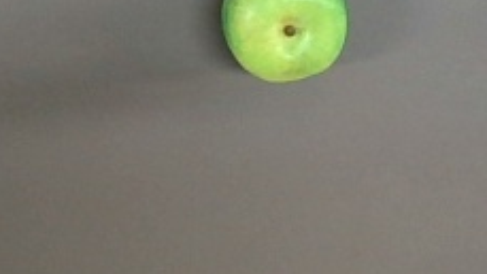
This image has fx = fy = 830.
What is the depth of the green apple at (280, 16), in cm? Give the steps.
True size ≈ 7.6 cm
Opposite edges: (222, 16), (345, 16)
Size in pixels = 345 − 222 = 123 px
Depth = focal length × true size / size in pixels = 830 × 7.6 / 123 = 51.3 cm
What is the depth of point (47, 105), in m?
0.573
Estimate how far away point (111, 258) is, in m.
0.609
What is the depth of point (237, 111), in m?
0.580
